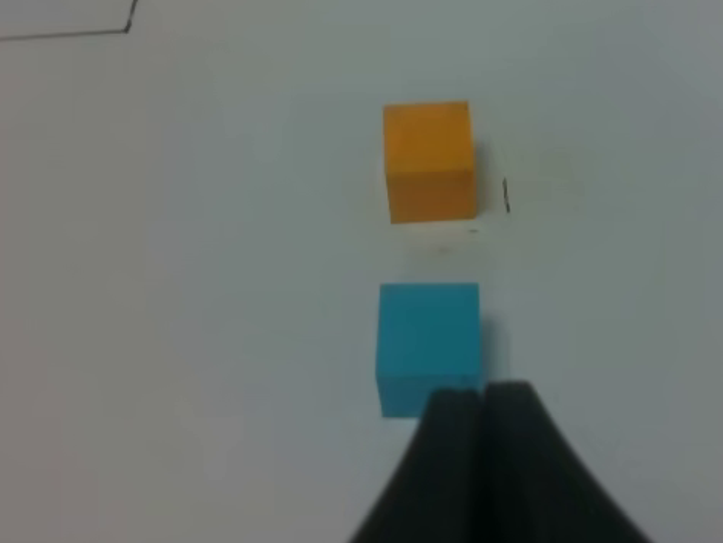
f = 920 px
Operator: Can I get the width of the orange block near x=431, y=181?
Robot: 3.9 centimeters.
